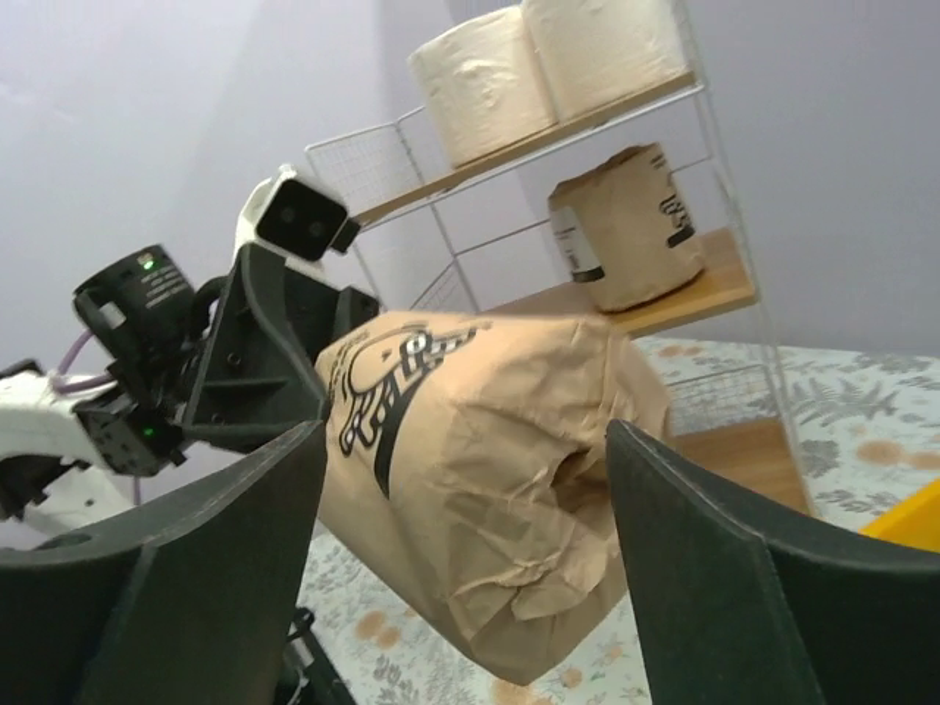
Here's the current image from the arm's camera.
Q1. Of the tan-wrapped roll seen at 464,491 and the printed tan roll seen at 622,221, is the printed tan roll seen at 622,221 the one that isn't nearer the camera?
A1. yes

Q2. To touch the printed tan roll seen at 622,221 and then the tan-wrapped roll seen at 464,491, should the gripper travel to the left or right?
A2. left

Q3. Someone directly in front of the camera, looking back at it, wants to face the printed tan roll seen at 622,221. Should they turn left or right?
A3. left

